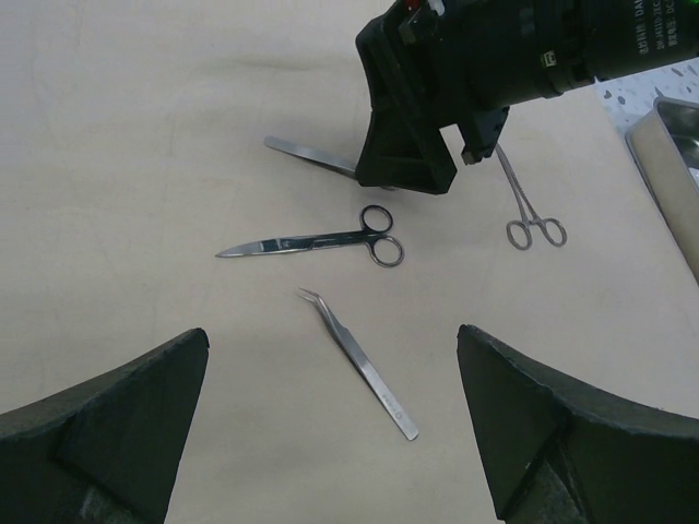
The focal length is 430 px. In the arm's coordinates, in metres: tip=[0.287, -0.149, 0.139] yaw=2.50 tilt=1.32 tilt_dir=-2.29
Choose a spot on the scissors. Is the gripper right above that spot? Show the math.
Scissors: at (367, 235)
Where the gripper would land: (280, 395)
Offset right in the picture ≈ 0.056 m
Offset up in the picture ≈ 0.119 m
Picture right, in the arm's axes = (cos(yaw), sin(yaw)) = (cos(2.50), sin(2.50)) = (-0.801, 0.598)
Picture up, in the arm's axes = (-sin(yaw), cos(yaw)) = (-0.598, -0.801)
Move = offset right × picture right + offset up × picture up = 0.056 × (-0.801, 0.598) + 0.119 × (-0.598, -0.801) = (-0.116, -0.062) m
New position = tip + move = (0.287, -0.149) + (-0.116, -0.062) = (0.171, -0.211) m
Distance to move = √((-0.116)² + (-0.062)²) = 0.132 m
Lined up (within 0.02 m)? 0.132 ≥ 0.02, so no
